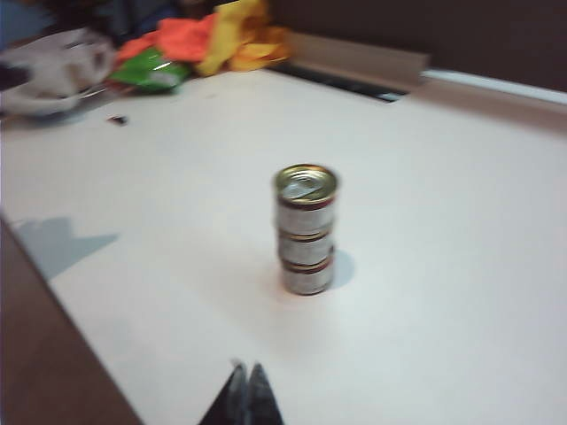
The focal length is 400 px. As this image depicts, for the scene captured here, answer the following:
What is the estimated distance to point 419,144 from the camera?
0.567 meters

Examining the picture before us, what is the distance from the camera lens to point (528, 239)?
40.3cm

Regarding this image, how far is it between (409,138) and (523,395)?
381mm

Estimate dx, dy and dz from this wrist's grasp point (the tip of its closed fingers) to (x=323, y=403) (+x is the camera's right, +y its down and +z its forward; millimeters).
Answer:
(34, 101, 195)

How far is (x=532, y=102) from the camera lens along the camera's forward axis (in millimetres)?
639

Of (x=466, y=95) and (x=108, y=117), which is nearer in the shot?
(x=466, y=95)

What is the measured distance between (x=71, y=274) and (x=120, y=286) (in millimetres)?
64

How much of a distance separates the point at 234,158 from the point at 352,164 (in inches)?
6.70

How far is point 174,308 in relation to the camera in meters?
0.373

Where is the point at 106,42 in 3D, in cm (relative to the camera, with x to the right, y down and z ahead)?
(-36.6, -34.1, 81.6)

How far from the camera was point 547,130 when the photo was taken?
1.860 ft

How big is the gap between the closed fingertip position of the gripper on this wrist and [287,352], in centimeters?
24.3

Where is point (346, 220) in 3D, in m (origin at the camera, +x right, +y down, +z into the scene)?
(0.065, 0.010, 0.451)

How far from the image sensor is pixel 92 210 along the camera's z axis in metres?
0.511

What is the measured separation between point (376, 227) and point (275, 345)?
175 millimetres

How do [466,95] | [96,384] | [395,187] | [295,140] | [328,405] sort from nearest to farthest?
[328,405]
[96,384]
[395,187]
[295,140]
[466,95]

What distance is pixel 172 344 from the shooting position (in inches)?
13.45

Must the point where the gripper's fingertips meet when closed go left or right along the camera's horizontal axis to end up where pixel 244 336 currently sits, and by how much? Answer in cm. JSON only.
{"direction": "left", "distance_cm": 2.9}

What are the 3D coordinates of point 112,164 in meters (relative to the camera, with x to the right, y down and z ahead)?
(-0.262, -0.070, 0.604)

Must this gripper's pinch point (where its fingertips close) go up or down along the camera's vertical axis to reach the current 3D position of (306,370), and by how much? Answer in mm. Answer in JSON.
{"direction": "down", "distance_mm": 86}

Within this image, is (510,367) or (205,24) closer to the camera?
(510,367)

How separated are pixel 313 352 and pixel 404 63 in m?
0.589

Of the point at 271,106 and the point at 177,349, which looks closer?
the point at 177,349

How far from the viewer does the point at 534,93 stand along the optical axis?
26.13 inches

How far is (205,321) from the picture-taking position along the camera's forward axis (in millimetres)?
357

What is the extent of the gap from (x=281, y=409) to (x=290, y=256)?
11.8 centimetres

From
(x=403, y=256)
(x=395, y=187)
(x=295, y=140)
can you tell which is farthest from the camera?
(x=295, y=140)
